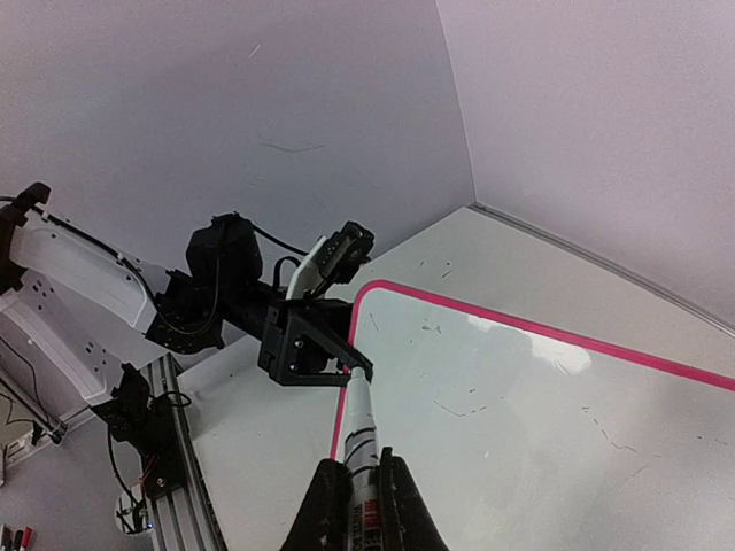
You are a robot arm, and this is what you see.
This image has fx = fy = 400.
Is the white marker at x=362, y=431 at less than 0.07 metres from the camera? no
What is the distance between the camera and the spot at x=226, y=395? 0.611 metres
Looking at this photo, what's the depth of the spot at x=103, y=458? 0.540 metres
